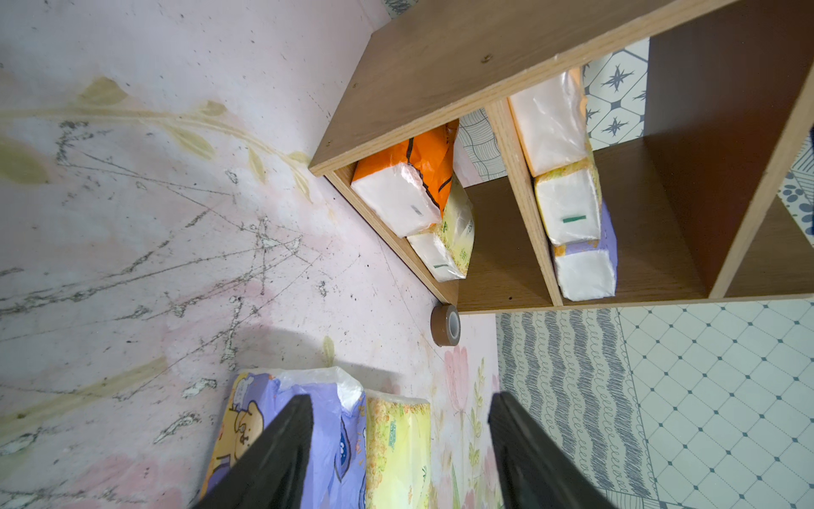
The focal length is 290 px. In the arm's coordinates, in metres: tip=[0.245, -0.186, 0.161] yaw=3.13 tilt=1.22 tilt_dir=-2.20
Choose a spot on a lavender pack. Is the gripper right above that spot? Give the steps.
Lavender pack: pixel (327, 433)
Going straight down, the gripper lands at: (194, 395)
Error right in the image ≈ 0.062 m
Error up in the image ≈ -0.022 m
Image right, in the arm's axes = (cos(yaw), sin(yaw)) = (cos(3.13), sin(3.13)) = (-1.000, 0.012)
Image up, in the arm's axes = (-sin(yaw), cos(yaw)) = (-0.012, -1.000)
Move = error right · image right + error up · image up = 0.062 · (-1.000, 0.012) + (-0.022) · (-0.012, -1.000) = (-0.062, 0.023) m
Goal = tip + move = (0.245, -0.186) + (-0.062, 0.023) = (0.183, -0.163) m
Length of the move = √((-0.062)² + 0.023²) = 0.066 m
Lined up (within 0.02 m)? 0.066 ≥ 0.02, so no
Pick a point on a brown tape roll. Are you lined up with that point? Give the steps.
Brown tape roll: pixel (444, 325)
Going straight down, the gripper lands at: (194, 395)
Error right in the image ≈ 0.298 m
Error up in the image ≈ 0.072 m
Image right, in the arm's axes = (cos(yaw), sin(yaw)) = (cos(3.13), sin(3.13)) = (-1.000, 0.012)
Image up, in the arm's axes = (-sin(yaw), cos(yaw)) = (-0.012, -1.000)
Move = error right · image right + error up · image up = 0.298 · (-1.000, 0.012) + 0.072 · (-0.012, -1.000) = (-0.299, -0.068) m
Goal = tip + move = (0.245, -0.186) + (-0.299, -0.068) = (-0.054, -0.254) m
Length of the move = √((-0.299)² + (-0.068)²) = 0.307 m
Lined up (within 0.02 m)? 0.307 ≥ 0.02, so no
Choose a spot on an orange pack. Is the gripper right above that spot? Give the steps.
Orange pack: pixel (405, 184)
Going straight down, the gripper lands at: (194, 395)
Error right in the image ≈ 0.098 m
Error up in the image ≈ 0.162 m
Image right, in the arm's axes = (cos(yaw), sin(yaw)) = (cos(3.13), sin(3.13)) = (-1.000, 0.012)
Image up, in the arm's axes = (-sin(yaw), cos(yaw)) = (-0.012, -1.000)
Move = error right · image right + error up · image up = 0.098 · (-1.000, 0.012) + 0.162 · (-0.012, -1.000) = (-0.100, -0.161) m
Goal = tip + move = (0.245, -0.186) + (-0.100, -0.161) = (0.145, -0.347) m
Length of the move = √((-0.100)² + (-0.161)²) = 0.190 m
Lined up (within 0.02 m)? 0.190 ≥ 0.02, so no
